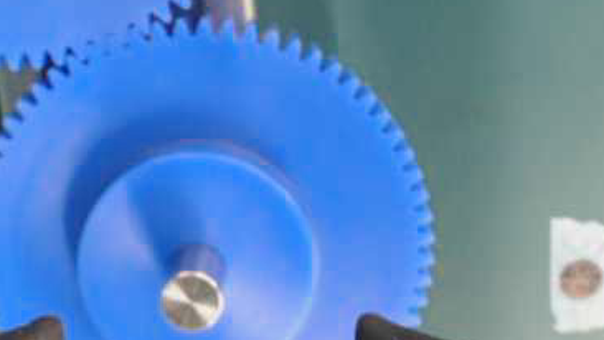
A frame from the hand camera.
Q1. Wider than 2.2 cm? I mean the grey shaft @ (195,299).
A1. No

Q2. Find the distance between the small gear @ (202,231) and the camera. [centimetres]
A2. 22.2 cm

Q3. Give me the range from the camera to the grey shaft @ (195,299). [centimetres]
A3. 20.7 cm

